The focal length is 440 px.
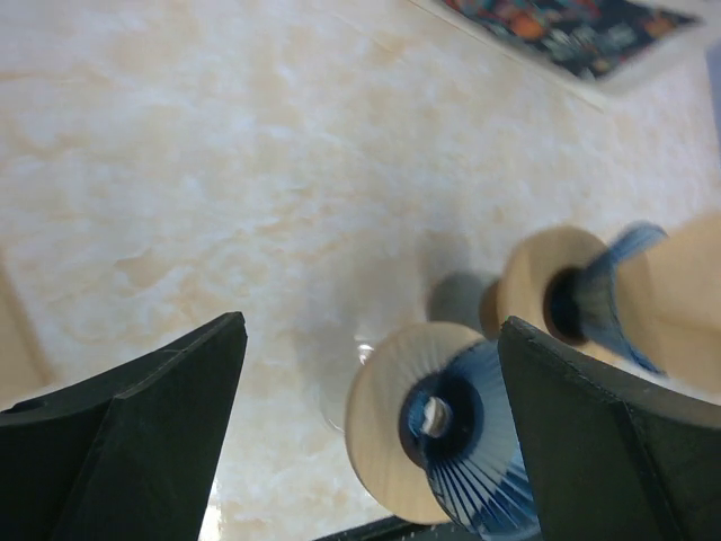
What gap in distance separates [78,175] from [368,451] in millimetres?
294

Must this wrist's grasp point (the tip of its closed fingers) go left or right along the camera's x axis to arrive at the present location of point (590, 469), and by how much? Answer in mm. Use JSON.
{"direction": "right", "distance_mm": 43}

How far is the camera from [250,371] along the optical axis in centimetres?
36.8

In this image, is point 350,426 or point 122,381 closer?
point 122,381

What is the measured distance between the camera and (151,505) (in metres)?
0.088

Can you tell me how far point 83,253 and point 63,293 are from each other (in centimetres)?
3.3

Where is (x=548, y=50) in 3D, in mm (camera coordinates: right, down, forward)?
(196, -239, 471)

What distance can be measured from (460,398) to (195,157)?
0.282 meters

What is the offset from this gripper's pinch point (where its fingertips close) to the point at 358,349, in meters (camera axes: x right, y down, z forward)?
(-0.008, 0.053, 0.257)

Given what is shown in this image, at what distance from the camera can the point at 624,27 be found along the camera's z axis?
412mm

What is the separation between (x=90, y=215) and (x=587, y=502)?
0.365 m

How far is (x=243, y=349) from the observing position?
0.499 feet

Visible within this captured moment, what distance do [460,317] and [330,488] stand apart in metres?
0.203

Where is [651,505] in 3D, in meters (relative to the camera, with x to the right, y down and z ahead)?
(0.044, 0.036, 0.067)

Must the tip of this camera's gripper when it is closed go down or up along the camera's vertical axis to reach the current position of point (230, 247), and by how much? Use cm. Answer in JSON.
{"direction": "up", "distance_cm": 3.9}

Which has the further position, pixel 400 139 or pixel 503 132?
pixel 503 132

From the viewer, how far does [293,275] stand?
0.389m

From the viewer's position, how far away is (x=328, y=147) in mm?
412

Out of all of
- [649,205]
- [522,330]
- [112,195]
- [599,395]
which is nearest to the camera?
[599,395]

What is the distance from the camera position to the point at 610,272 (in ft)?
0.838

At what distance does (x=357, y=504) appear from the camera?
393mm

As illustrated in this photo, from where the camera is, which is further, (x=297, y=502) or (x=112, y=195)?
(x=297, y=502)

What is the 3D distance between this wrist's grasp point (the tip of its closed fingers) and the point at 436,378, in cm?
12.5

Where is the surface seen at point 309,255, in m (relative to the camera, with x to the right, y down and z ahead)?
(-0.051, -0.014, 0.396)

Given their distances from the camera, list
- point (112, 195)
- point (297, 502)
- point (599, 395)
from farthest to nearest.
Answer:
1. point (297, 502)
2. point (112, 195)
3. point (599, 395)

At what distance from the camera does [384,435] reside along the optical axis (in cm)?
25.3

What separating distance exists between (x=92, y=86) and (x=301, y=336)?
26.0cm
